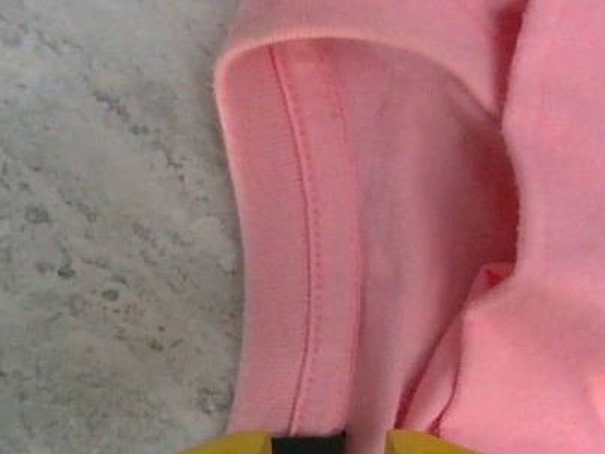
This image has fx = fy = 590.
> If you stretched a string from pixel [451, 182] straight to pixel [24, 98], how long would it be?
about 75 millimeters
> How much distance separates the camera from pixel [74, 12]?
about 94 millimeters
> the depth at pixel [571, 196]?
about 109 millimeters
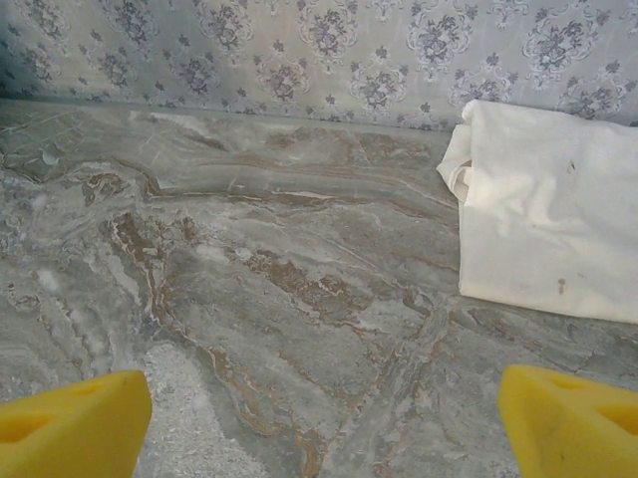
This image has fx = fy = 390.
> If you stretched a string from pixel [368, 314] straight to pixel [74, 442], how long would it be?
about 278 millimeters
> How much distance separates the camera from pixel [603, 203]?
about 364 millimeters
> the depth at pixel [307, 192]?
about 414 millimeters
